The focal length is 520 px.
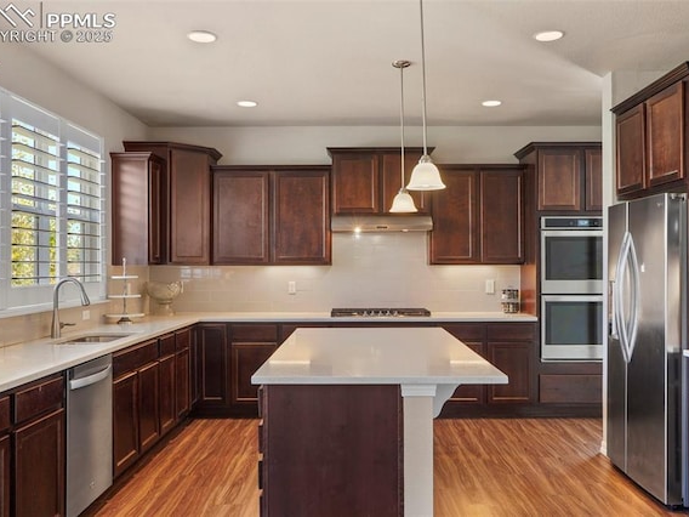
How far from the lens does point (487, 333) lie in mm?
4670

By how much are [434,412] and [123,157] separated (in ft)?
11.3

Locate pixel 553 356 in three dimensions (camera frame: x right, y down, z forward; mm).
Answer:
(1860, 868, 4638)

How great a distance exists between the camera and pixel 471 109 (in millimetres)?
4707

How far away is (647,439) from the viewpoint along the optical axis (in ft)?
10.0

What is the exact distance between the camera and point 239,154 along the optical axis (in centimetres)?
531

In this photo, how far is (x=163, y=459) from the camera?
3725 mm

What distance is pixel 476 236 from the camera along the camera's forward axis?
4.94 meters

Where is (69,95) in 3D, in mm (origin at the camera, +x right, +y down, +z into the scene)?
(-1971, -1171, 3794)

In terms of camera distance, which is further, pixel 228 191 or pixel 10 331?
pixel 228 191

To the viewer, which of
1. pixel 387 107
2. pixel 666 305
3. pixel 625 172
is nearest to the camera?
pixel 666 305

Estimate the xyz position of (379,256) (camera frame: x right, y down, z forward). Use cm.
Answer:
(35, -2, 527)

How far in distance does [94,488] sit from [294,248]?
104 inches

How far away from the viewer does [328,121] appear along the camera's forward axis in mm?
5132

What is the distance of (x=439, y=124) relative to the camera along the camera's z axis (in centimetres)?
523

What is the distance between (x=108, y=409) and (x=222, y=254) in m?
2.16

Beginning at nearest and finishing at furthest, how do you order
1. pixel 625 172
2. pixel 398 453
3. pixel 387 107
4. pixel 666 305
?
1. pixel 398 453
2. pixel 666 305
3. pixel 625 172
4. pixel 387 107

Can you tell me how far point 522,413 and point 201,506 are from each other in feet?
9.69

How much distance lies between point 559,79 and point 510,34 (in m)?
1.03

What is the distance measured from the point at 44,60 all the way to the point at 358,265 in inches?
122

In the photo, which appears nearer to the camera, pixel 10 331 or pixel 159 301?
pixel 10 331

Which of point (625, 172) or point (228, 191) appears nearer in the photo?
point (625, 172)

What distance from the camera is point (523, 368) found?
4.66m
